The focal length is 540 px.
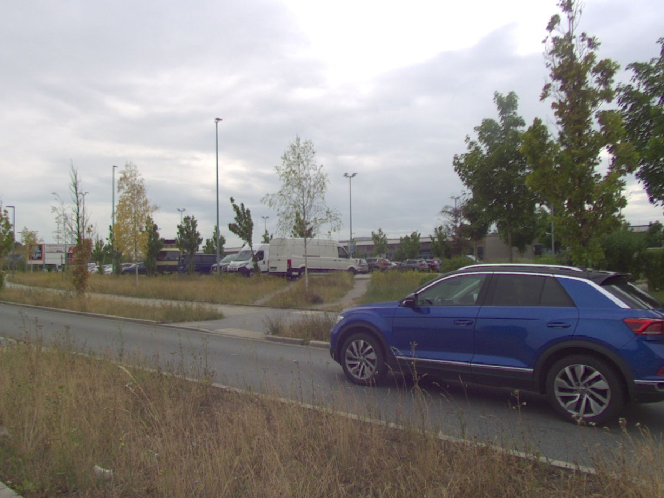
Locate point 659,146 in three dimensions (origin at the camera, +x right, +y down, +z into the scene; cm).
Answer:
(751, -229, 1317)

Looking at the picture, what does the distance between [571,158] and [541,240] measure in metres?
41.5

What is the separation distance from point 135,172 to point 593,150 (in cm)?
2676

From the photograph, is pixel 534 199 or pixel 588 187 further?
pixel 534 199

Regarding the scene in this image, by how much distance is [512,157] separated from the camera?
52.8ft

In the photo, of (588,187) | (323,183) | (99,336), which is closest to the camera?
(588,187)

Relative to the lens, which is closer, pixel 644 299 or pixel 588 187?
pixel 644 299

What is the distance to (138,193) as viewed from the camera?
30552mm

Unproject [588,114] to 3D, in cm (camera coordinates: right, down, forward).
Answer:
(415, -213, 922)

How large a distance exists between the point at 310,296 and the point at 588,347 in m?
16.5

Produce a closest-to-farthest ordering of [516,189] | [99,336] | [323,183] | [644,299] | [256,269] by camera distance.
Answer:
[644,299] → [99,336] → [516,189] → [323,183] → [256,269]

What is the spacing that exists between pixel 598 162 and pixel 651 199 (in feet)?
17.9

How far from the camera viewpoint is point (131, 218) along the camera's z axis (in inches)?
1176

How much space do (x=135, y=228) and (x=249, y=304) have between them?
38.3ft

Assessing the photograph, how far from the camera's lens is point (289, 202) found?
22.5 metres

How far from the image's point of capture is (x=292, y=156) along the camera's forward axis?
2246 centimetres

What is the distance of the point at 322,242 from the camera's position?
33772mm

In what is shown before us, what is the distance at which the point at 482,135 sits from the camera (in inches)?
660

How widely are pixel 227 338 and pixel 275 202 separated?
10982 millimetres

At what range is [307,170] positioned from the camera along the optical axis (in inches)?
897

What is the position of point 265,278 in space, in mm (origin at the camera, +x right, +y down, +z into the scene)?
(-4000, 1740, 31766)

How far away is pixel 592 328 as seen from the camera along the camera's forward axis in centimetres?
542

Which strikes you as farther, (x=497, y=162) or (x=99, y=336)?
(x=497, y=162)
